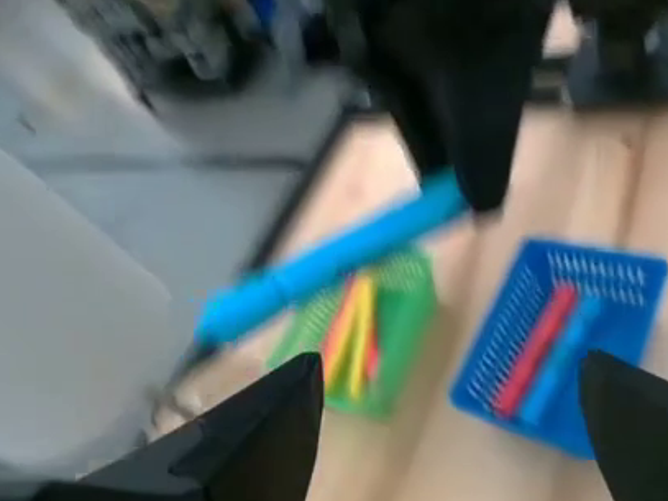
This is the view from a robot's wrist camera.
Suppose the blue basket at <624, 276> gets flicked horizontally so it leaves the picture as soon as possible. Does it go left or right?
right

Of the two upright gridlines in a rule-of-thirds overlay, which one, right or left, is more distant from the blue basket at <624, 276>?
left

